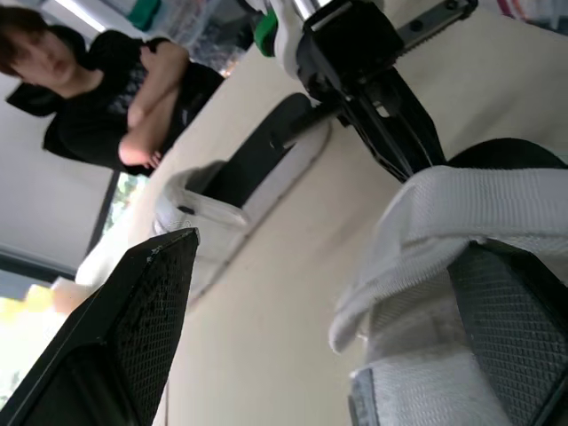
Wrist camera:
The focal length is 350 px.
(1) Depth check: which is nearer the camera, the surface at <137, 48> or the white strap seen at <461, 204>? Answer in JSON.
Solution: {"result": "white strap seen at <461, 204>"}
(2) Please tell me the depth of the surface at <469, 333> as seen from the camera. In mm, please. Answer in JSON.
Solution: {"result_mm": 86}
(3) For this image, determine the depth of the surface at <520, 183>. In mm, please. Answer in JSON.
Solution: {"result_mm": 92}
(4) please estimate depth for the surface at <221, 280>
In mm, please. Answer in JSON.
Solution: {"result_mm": 290}
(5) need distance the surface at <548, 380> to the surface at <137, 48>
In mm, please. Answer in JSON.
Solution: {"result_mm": 1094}
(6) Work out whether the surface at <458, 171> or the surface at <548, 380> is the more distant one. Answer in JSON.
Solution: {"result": "surface at <458, 171>"}
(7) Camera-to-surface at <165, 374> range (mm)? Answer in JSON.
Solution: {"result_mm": 77}
